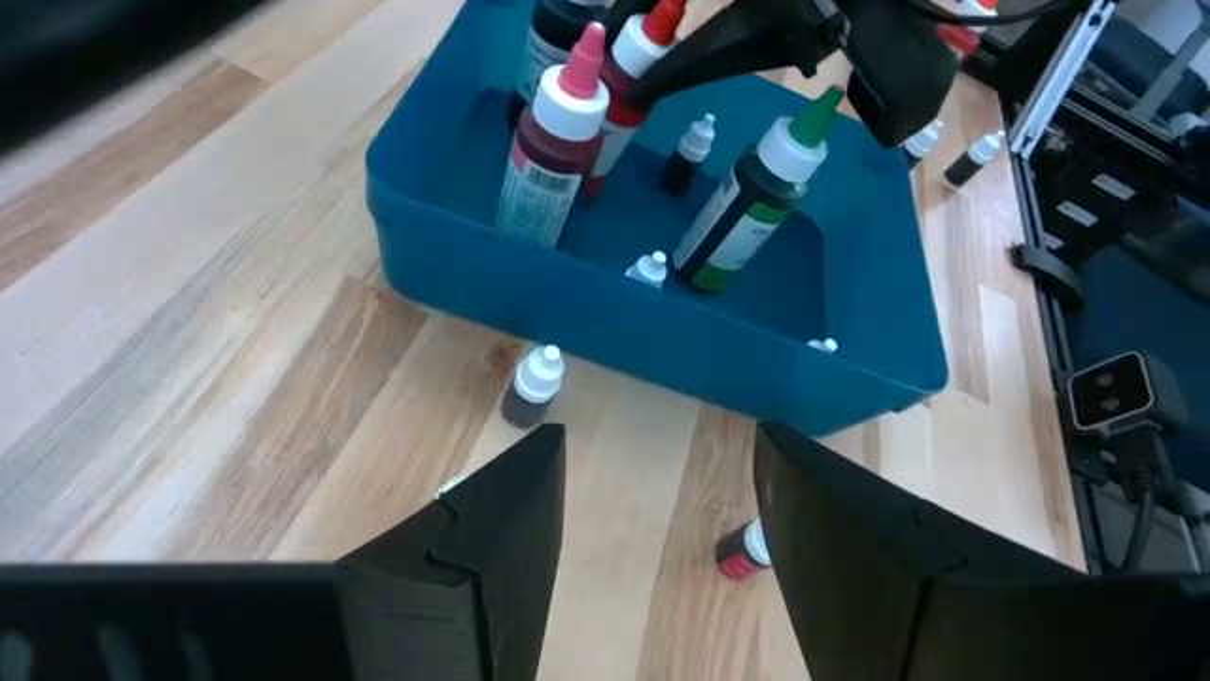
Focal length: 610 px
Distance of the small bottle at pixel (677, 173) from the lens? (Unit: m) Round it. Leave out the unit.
0.36
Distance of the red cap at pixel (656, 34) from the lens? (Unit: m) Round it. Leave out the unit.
0.26
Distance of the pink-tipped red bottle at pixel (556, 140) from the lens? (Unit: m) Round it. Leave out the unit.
0.23
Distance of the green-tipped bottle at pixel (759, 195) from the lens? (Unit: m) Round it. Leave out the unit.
0.27
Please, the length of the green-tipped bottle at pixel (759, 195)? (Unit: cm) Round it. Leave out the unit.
12
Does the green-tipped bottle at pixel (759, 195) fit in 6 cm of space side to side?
Yes
